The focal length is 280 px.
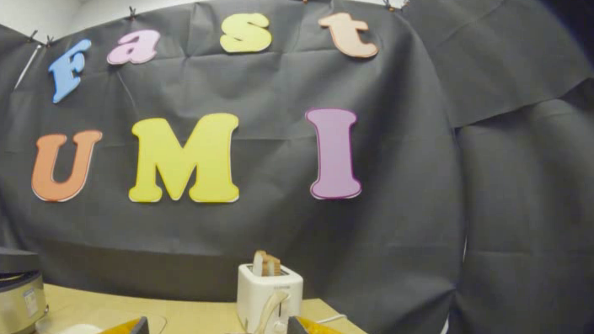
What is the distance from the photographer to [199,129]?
2.753ft

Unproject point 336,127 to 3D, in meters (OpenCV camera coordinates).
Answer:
(0.126, -0.140, 0.849)

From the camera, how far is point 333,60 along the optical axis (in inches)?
37.51

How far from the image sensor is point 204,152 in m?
0.817

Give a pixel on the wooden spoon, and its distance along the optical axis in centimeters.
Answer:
[260, 331], 33.4 centimeters

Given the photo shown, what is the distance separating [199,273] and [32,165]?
871 mm

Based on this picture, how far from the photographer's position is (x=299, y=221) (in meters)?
0.788

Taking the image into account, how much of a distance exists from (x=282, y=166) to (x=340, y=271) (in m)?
0.397

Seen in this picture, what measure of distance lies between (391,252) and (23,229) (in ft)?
4.379

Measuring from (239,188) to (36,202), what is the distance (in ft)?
2.623

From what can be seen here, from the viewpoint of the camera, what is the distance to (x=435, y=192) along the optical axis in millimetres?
801

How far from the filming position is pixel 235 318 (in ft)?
1.951

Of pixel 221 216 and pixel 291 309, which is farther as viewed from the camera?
pixel 221 216

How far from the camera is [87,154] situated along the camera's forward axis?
0.795 m

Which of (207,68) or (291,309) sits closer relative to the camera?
(291,309)

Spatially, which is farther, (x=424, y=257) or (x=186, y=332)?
(x=424, y=257)

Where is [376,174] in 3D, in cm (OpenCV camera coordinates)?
(24.5, 1.6, 83.4)

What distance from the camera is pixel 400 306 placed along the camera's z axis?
0.695 metres
